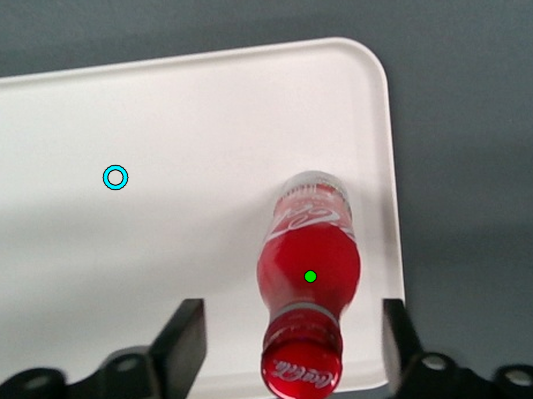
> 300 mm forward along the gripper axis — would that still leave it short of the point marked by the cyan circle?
no
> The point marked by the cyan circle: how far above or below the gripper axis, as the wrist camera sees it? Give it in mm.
23 mm up
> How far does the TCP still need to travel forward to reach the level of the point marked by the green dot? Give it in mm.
approximately 41 mm
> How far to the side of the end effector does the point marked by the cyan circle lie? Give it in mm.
136 mm left
